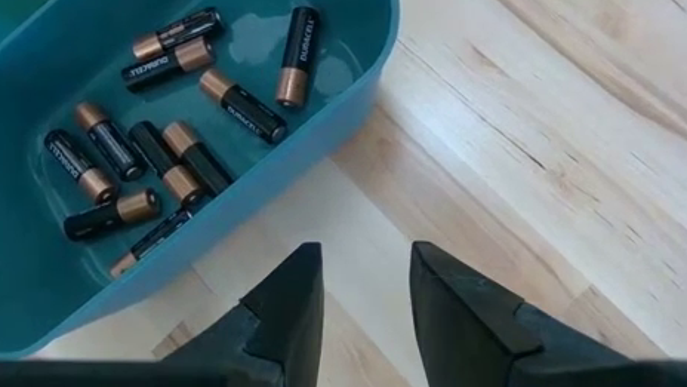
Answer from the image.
I'm wondering how far the spot at pixel (647, 183) is from the spot at pixel (360, 103). Measure in centimeters.
about 13.3 centimetres
I'm wondering how far the spot at pixel (332, 307) is from the spot at pixel (91, 352). Measure in centimeters.
about 12.8 centimetres
I'm wondering how far the spot at pixel (168, 131) is from the spot at pixel (40, 107). Measure in centimeters.
about 8.0 centimetres
Give the range difference of the spot at pixel (91, 352) relative to the spot at pixel (360, 103). Measure in centimeters.
about 6.2 centimetres
How much distance separates the camera from the spot at pixel (647, 183)? Measure in centimeters.
about 21.4 centimetres
At what distance from the camera does the spot at pixel (332, 307) appear? Measure in centimeters.
about 22.6 centimetres
Find the depth of the spot at pixel (40, 107). Measure in centimeters.
about 25.0 centimetres
What's the camera's distance to the spot at pixel (178, 80)? Measure in centimeters.
about 25.0 centimetres
